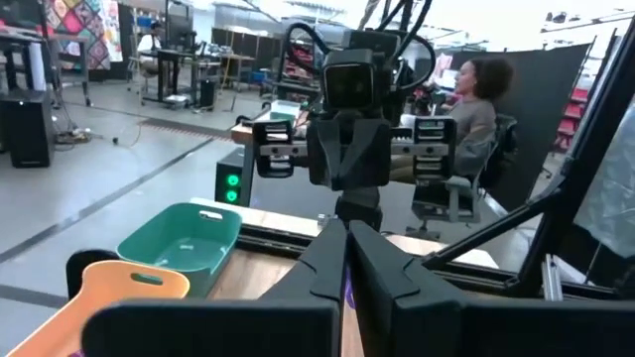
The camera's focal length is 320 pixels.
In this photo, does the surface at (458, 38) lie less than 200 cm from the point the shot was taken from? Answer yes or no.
No.
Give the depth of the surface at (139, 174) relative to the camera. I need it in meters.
~2.924 m.
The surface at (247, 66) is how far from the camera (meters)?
~5.083 m.
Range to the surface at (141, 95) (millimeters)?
~5381 mm.
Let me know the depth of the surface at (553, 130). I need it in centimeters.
~281.0 cm.
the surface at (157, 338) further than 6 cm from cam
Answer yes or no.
No.
